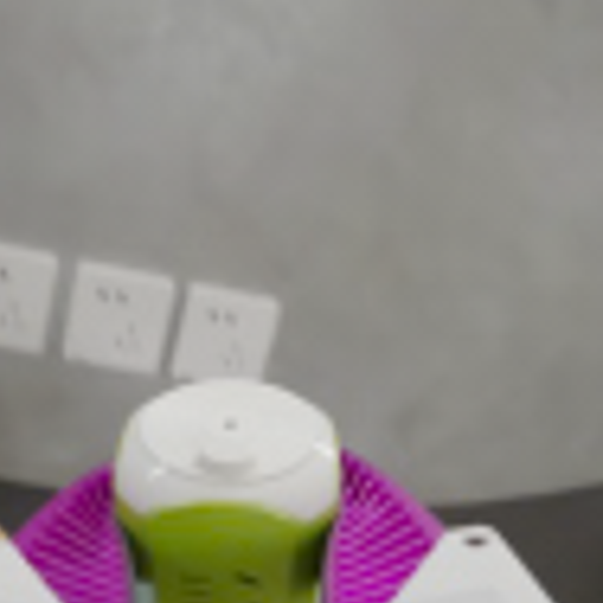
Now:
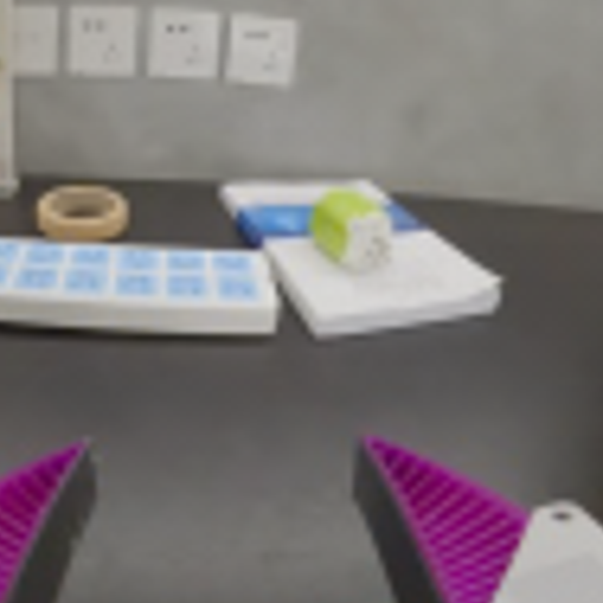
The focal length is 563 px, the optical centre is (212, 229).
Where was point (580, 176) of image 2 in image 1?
[571, 455]
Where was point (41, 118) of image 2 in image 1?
out of view
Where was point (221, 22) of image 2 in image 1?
[174, 293]
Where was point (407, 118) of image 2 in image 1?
[398, 422]
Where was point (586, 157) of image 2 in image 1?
[581, 434]
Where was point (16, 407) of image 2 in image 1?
out of view
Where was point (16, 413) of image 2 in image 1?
out of view
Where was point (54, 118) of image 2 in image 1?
out of view
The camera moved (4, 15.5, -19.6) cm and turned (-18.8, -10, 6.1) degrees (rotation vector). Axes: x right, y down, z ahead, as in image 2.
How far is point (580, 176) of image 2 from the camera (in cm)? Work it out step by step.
In image 1: (571, 455)
Lens distortion: too large to triangulate
Depth by eye: about 82.8 cm
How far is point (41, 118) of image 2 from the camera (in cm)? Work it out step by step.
In image 1: out of view, so can't triangulate
Depth by eye: about 71.4 cm
